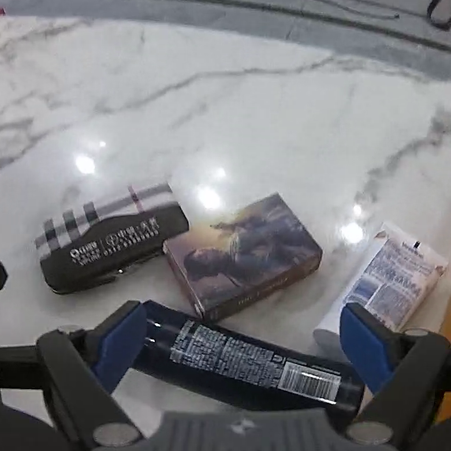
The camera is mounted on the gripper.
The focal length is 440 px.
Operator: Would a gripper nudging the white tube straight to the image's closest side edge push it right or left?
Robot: Right
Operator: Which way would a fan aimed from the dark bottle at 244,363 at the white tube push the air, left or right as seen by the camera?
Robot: Right
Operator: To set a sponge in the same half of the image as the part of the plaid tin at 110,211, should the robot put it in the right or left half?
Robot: Left
